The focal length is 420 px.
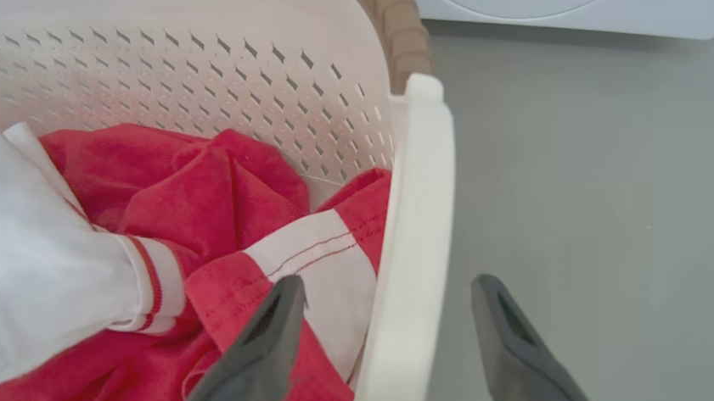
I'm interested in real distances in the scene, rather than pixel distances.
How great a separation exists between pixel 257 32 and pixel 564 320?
0.193 m

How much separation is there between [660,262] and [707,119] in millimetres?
84

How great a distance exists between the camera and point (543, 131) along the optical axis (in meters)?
0.228

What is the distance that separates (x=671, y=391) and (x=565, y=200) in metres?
0.103

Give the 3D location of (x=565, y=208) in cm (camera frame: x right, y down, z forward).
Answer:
(11.1, 0.4, 21.7)

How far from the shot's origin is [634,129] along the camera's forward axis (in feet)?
0.721

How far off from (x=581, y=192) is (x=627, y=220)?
2.8 centimetres

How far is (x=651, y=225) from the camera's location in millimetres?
206

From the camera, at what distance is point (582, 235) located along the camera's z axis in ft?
0.695

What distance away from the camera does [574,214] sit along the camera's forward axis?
0.215 meters

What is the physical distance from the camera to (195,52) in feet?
0.601

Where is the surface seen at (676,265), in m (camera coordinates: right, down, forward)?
(0.162, 0.033, 0.199)

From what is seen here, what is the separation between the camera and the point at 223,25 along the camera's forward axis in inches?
6.68

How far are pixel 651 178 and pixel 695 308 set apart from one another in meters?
0.069

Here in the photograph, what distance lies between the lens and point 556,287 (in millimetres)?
206

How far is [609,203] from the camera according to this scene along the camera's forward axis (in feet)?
0.702

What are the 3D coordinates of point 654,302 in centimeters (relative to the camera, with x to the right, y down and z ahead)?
(14.9, 5.1, 19.6)
